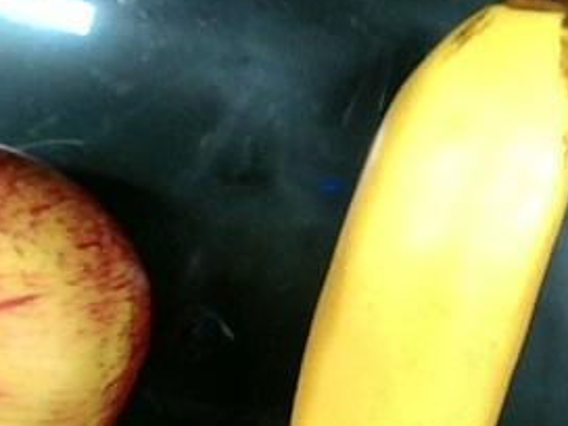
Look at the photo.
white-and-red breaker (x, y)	no white-and-red breaker visible
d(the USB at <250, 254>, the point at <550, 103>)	not visible
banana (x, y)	<418, 393>
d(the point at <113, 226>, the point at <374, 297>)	6.1 centimetres
